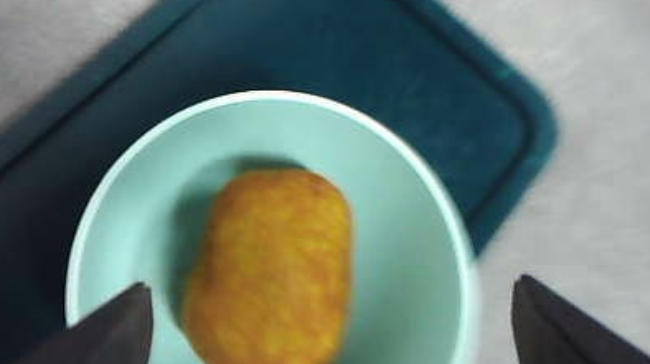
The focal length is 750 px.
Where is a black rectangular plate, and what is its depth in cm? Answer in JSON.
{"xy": [299, 5], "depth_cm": 32.4}
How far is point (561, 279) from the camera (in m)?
0.31
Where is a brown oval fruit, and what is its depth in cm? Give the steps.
Location: (266, 294)
Edge pixels: (199, 258), (349, 291)
Size in the image = √((349 - 199)² + (291 - 258)²) = 154 px
Actual size ≈ 5.1 cm
Depth = focal length × actual size / size in the image = 750 × 5.1 / 154 = 24.8 cm
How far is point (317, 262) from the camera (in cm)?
24.4
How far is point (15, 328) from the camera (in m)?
0.25
